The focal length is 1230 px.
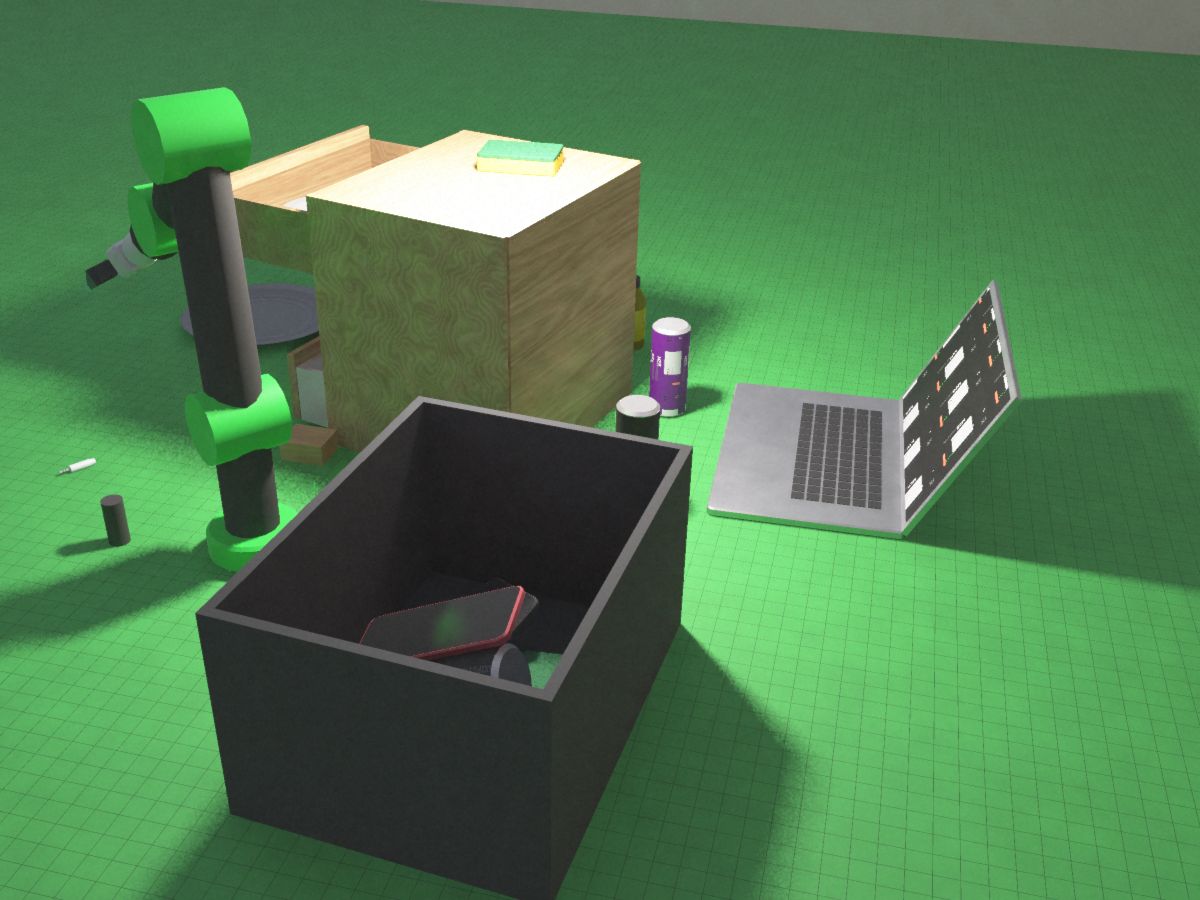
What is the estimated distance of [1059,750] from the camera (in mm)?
1172

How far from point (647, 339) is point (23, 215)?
1.31 m

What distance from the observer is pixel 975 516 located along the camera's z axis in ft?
5.02

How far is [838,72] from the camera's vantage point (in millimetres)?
3632

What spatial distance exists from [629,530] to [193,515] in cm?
56.4

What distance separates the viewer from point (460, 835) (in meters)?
0.99

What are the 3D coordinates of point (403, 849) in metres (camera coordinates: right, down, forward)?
(-0.164, 0.333, 1.024)

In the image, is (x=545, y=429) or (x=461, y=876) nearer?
(x=461, y=876)

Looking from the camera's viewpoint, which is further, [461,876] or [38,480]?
[38,480]

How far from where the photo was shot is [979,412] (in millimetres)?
1440

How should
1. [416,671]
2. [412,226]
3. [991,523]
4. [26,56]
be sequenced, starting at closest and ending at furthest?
[416,671]
[412,226]
[991,523]
[26,56]

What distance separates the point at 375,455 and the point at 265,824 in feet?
1.16

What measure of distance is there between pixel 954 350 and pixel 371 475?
848 millimetres

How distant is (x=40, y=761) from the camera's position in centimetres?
112.8

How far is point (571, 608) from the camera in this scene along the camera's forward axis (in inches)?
52.83

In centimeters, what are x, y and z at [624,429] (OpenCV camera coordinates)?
(2.9, -2.5, 147.6)

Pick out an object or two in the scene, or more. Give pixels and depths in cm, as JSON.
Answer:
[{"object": "can", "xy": [670, 365], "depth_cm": 169.0}, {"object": "phone", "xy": [448, 626], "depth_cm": 105.0}]

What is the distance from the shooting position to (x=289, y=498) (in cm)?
152.8
